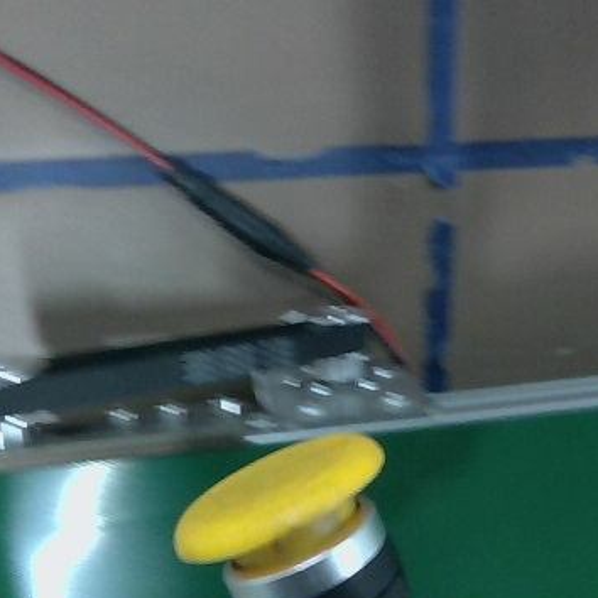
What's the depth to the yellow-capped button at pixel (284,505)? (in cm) 14.1
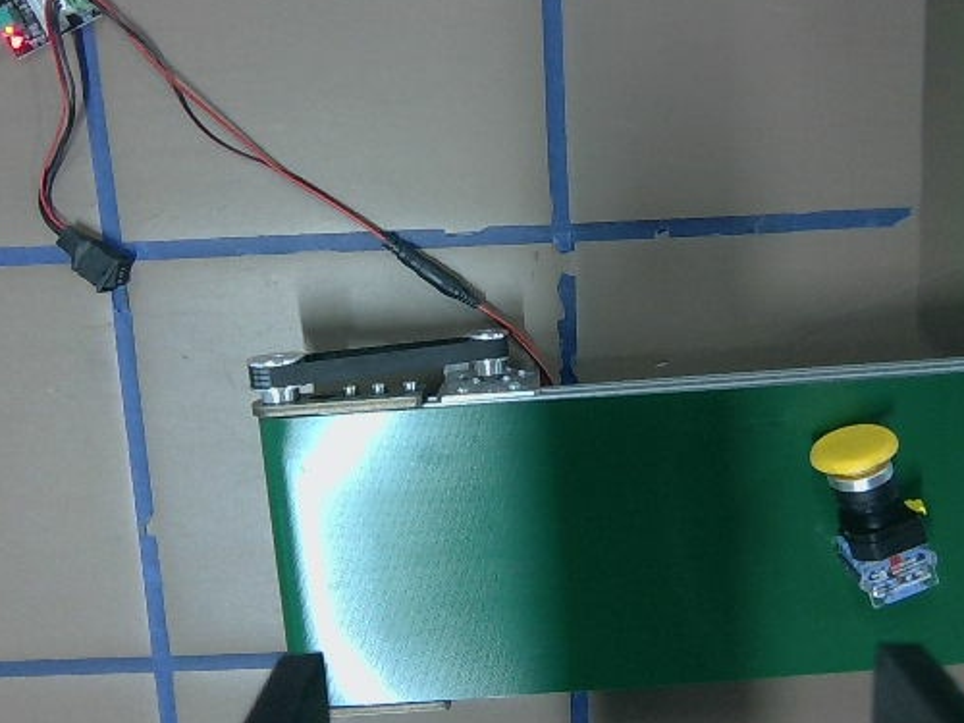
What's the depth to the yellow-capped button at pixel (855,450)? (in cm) 41.4
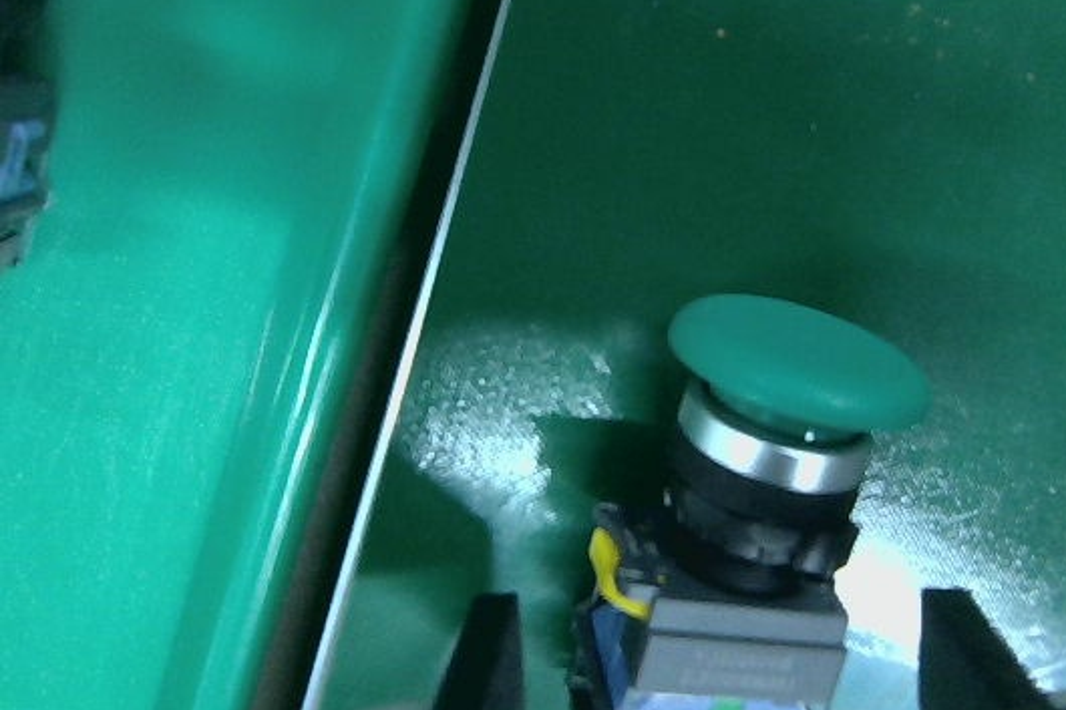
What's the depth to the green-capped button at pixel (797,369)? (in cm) 13.1
